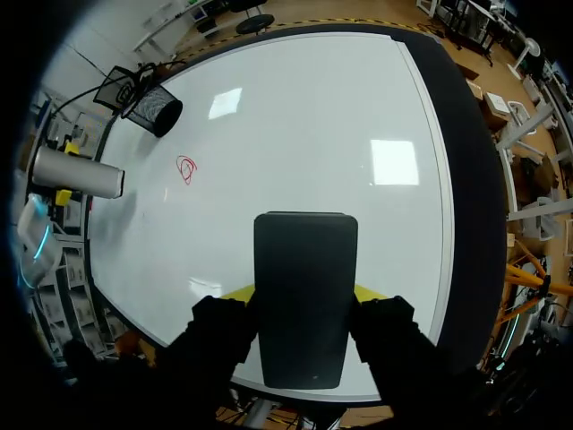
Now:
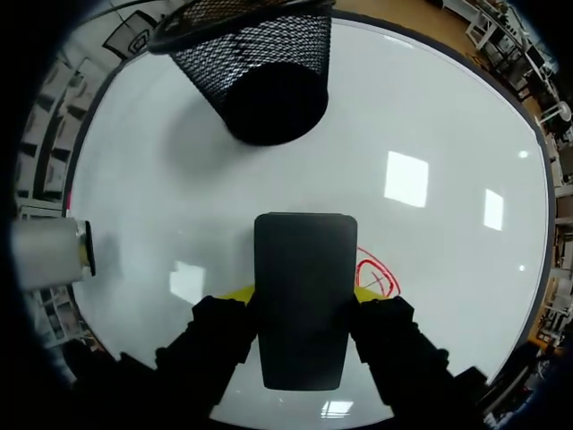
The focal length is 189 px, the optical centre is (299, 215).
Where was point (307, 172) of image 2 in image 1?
[171, 138]
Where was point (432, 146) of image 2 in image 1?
[218, 102]
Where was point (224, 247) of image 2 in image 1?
[150, 175]
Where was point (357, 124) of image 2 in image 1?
[188, 114]
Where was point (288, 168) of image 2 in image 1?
[167, 140]
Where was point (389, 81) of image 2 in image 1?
[208, 85]
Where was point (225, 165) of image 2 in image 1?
[153, 147]
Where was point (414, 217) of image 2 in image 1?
[202, 135]
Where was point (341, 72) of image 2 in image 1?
[190, 94]
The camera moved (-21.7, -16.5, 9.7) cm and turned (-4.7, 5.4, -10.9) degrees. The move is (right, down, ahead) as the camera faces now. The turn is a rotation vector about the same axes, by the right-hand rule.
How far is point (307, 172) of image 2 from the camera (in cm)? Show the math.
Same point in image 1: (171, 138)
Lens distortion: too large to triangulate
Depth ≈ 12.1 cm
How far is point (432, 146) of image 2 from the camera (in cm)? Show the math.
Same point in image 1: (218, 102)
Lens distortion: too large to triangulate
Depth ≈ 11.4 cm
